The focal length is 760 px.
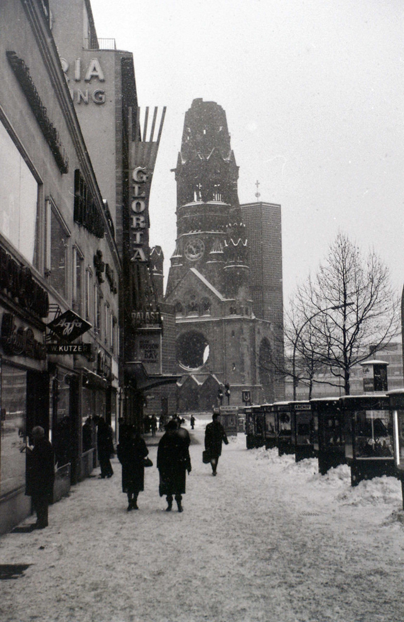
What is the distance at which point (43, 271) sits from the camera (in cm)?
1311

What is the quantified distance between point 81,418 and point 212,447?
11.0 feet

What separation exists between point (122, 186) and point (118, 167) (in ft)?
3.17

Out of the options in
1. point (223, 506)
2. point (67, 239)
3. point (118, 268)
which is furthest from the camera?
point (118, 268)

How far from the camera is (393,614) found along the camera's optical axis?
5742 millimetres

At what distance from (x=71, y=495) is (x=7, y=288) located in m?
6.34

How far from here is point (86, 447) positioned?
19047 millimetres

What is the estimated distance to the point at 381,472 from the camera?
13086mm

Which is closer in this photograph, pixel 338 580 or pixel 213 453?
pixel 338 580

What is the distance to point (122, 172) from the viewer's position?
38.7 metres

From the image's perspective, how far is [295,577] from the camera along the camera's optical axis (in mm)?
7023

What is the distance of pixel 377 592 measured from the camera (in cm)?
641

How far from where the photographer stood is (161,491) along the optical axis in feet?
39.8

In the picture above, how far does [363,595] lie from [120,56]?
123ft

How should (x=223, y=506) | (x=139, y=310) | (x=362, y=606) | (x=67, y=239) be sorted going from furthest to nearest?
(x=139, y=310)
(x=67, y=239)
(x=223, y=506)
(x=362, y=606)

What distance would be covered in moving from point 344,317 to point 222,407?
17.6 m

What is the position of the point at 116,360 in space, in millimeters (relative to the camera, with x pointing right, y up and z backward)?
(-3787, -2208, -33688)

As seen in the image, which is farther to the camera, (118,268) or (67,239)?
(118,268)

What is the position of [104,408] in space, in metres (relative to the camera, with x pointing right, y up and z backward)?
(-3.25, -3.24, -25.39)

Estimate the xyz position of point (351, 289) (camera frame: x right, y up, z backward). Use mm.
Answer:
(7419, 1067, -37812)

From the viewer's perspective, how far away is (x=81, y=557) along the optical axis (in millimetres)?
8133

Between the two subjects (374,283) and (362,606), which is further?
(374,283)

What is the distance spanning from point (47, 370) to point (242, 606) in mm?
7621
